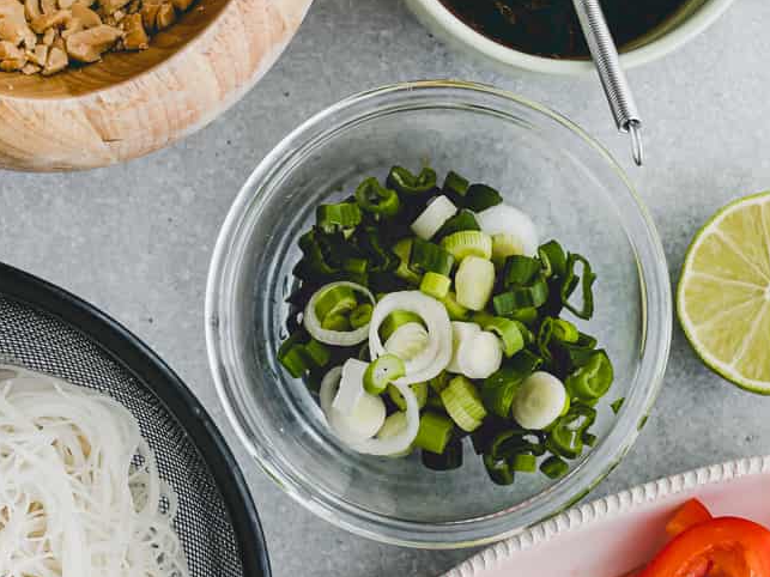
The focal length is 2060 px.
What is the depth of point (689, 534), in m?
0.523
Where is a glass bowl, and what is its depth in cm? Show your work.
Pixel: (529, 183)
Edge pixels: (279, 481), (573, 127)
Apparent span = sqrt((573 - 279)**2 + (481 - 127)**2) = 460 px
Physical span ~ 12.0 cm
Distance = focal length * physical span / apparent span = 2060 * 12.0 / 460 = 53.7 cm
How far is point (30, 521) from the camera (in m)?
0.502
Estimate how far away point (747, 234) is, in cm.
54.0
